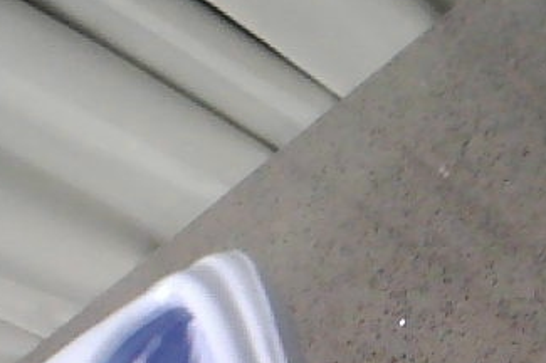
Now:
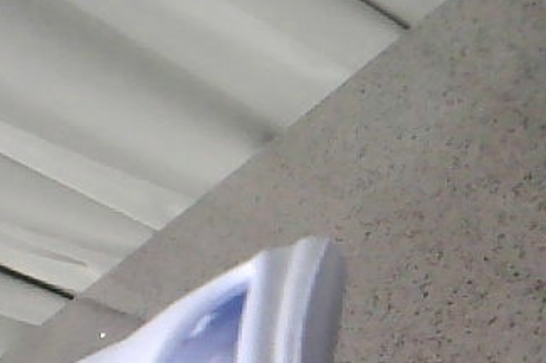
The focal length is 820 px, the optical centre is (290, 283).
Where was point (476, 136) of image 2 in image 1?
[337, 239]
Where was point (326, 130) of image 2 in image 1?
[207, 237]
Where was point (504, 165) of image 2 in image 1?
[361, 262]
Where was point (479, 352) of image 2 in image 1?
out of view
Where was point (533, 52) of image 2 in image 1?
[381, 169]
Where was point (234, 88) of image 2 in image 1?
[121, 201]
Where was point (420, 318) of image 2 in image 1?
out of view
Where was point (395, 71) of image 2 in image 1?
[267, 185]
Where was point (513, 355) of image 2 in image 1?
out of view
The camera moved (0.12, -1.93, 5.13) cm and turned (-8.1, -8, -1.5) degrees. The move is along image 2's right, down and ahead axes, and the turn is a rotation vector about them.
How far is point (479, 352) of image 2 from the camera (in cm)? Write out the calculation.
Match in image 1: out of view, so can't triangulate
Depth ≈ 40.1 cm
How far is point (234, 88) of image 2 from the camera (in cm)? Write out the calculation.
Match in image 1: (121, 201)
Lens distortion: small
With the camera's turn undone = (121, 201) rotated by (8.1, 8, 1.5) degrees = (239, 81)
Disparity in y = 81 − 88 = -7 px, too small to triangulate
Depth ≈ 69.1 cm
